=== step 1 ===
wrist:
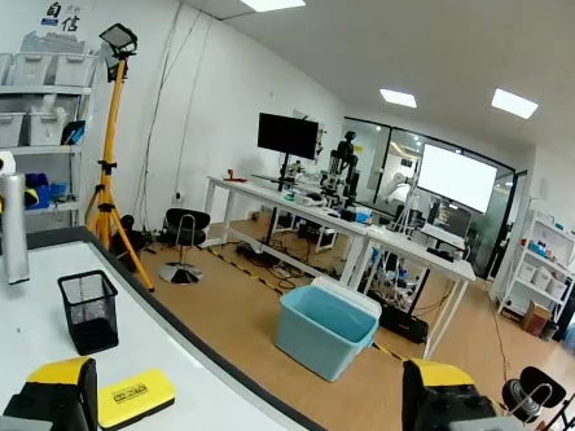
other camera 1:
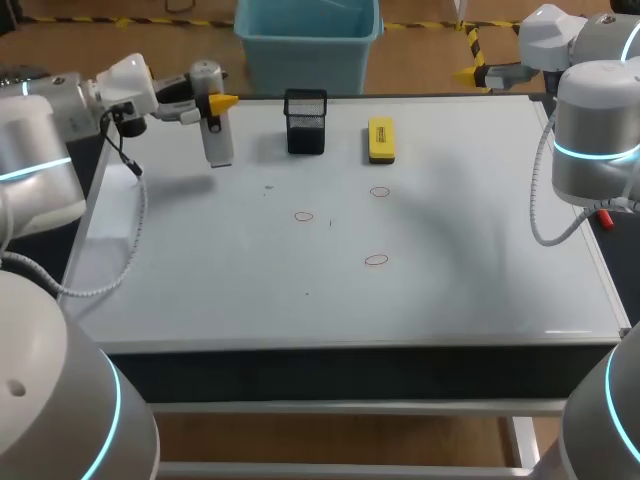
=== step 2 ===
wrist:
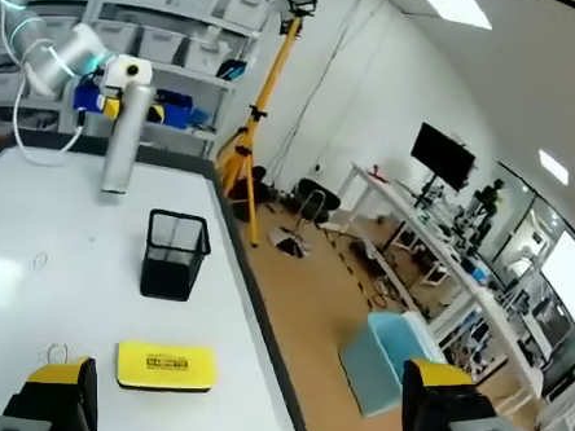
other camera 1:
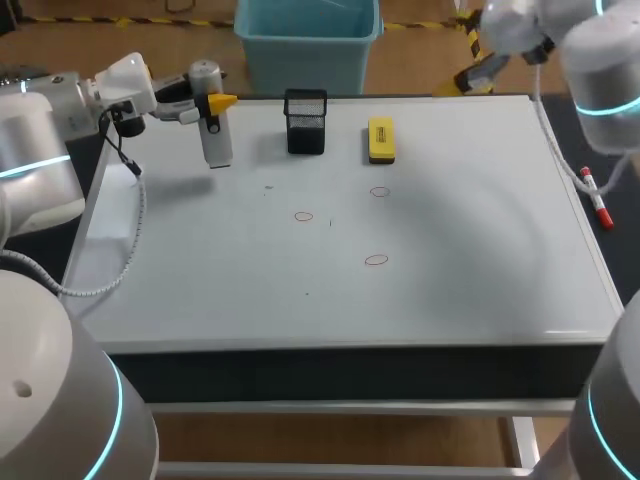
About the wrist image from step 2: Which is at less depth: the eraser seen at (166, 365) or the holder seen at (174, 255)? The closer one is the eraser.
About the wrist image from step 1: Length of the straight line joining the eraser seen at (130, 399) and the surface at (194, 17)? The distance is about 3.35 metres.
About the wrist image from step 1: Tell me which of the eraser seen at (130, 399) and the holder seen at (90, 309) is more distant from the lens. The holder lies farther out.
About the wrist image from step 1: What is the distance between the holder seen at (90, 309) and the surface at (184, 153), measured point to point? The distance is about 2.84 metres.
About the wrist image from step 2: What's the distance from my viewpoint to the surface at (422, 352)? Estimated at 1.29 metres.
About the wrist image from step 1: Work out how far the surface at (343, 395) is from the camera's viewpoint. 1.23 metres, roughly.
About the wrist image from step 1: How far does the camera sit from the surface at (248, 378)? Looks like 0.35 metres.
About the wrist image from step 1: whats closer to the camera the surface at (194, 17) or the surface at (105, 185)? The surface at (105, 185) is in front.
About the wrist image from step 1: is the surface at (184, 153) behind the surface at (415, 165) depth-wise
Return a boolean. False
